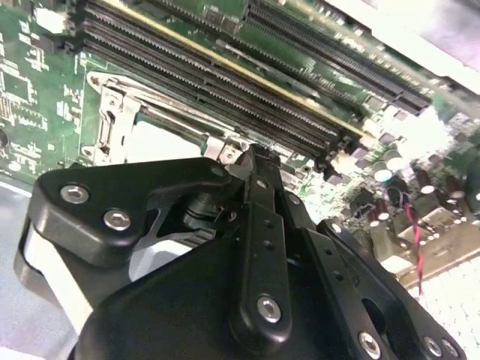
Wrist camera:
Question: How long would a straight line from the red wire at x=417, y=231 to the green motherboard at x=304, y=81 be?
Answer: distance from the red wire at x=417, y=231 to the green motherboard at x=304, y=81 is roughly 9.8 centimetres

